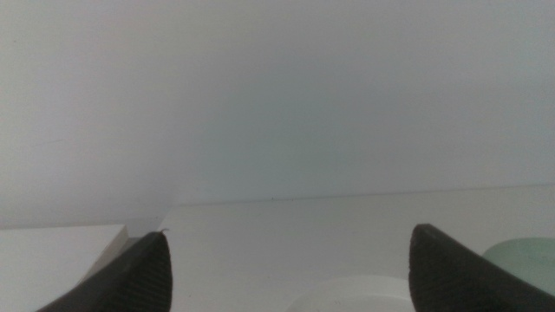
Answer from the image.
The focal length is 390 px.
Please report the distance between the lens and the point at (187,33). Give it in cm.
About 57.7 cm
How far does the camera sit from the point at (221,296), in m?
About 0.427 m
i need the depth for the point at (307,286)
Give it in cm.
About 43.5 cm
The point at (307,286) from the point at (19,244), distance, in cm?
About 42.8 cm
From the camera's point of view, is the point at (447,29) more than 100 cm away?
No
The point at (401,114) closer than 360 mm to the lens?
No
